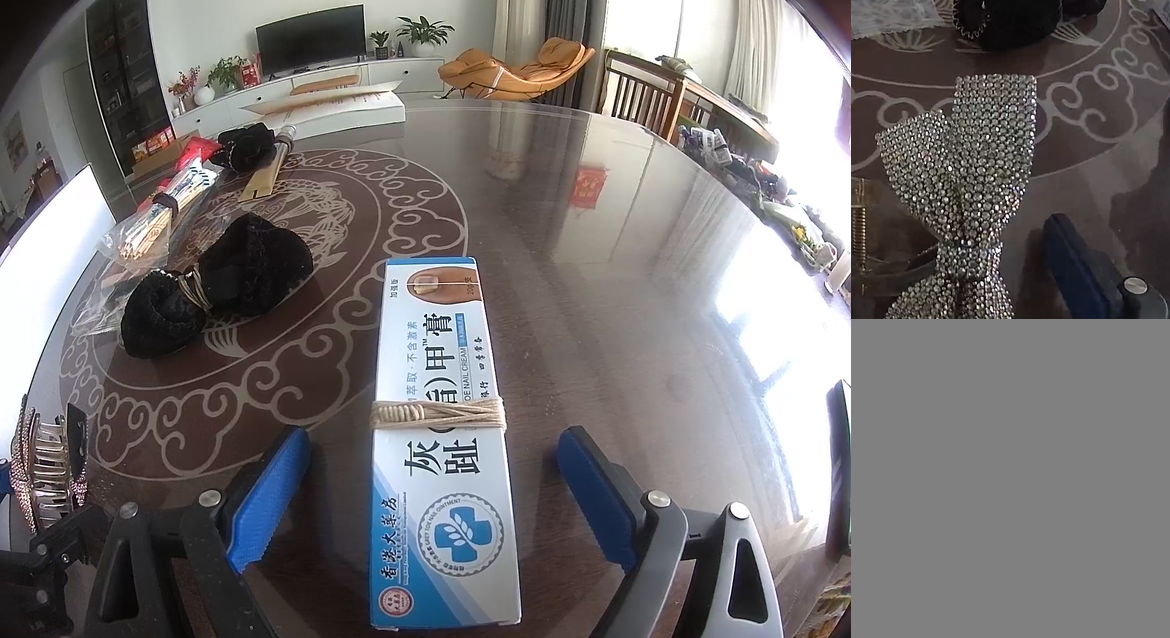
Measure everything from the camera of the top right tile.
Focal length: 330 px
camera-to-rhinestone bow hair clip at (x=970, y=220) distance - 8.6 centimeters
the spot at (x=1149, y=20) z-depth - 21.6 centimeters
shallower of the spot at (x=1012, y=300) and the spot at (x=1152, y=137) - The spot at (x=1012, y=300)
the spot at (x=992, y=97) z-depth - 9.7 centimeters
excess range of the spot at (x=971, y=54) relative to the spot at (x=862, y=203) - 4.8 centimeters
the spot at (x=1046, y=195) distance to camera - 13.9 centimeters
